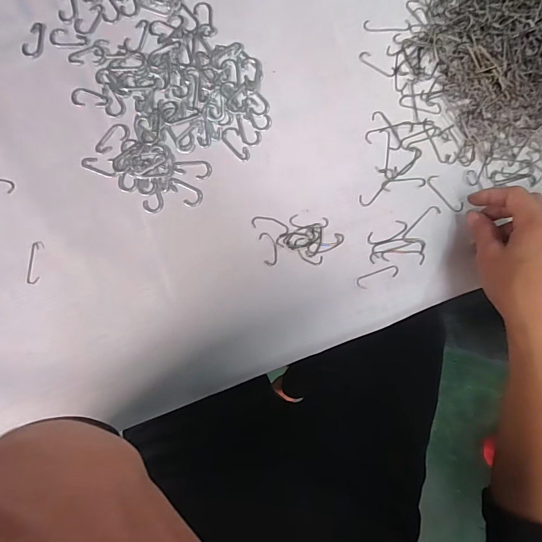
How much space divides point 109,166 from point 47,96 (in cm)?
9.0

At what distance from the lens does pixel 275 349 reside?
0.331m

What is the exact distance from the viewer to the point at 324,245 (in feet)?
1.112

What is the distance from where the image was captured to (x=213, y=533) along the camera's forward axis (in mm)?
317

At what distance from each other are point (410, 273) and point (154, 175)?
0.862 feet

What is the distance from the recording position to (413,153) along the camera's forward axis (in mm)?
344

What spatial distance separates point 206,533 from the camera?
315 mm

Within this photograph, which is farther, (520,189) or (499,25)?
(499,25)

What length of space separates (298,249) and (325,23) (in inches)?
8.95

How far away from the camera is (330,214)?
1.117ft

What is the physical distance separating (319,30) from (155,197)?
0.761ft

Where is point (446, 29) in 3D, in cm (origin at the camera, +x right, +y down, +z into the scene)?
(17.1, -23.5, 34.3)

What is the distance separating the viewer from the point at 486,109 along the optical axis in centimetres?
34.2

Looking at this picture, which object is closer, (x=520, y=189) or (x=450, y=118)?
(x=520, y=189)

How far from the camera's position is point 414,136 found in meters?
0.344

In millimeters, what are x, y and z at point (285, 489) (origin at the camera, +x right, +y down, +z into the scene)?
(15, 220, 354)

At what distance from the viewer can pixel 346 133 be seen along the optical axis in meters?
0.345

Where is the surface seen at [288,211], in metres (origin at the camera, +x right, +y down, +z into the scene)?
(0.016, -0.058, 0.340)

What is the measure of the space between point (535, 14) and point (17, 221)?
0.518m

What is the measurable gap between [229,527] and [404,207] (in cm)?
34.1

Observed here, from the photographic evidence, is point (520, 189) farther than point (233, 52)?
No
